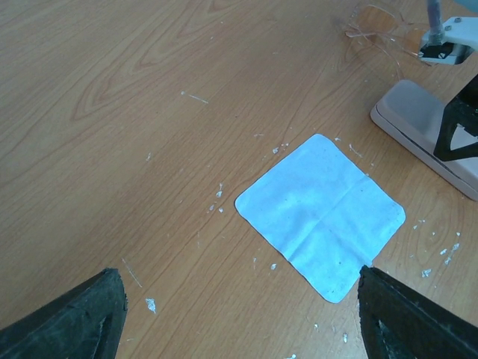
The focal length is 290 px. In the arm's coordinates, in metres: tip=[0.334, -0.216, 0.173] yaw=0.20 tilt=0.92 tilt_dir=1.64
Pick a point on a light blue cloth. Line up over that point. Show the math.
Light blue cloth: pixel (321, 212)
Spot straight below the gripper: (206, 314)
Offset right in the image: about 0.110 m
Offset up in the image: about 0.094 m
Image right, in the arm's axes = (cos(yaw), sin(yaw)) = (cos(0.20), sin(0.20)) = (0.980, 0.199)
Image up, in the arm's axes = (-sin(yaw), cos(yaw)) = (-0.199, 0.980)
Move = offset right * image right + offset up * image up = 0.110 * (0.980, 0.199) + 0.094 * (-0.199, 0.980) = (0.089, 0.114) m
Goal = tip + move = (0.334, -0.216) + (0.089, 0.114) = (0.423, -0.102) m
Distance to move = sqrt(0.089^2 + 0.114^2) = 0.145 m
Lined up already (within 0.02 m)? 0.145 >= 0.02, so no
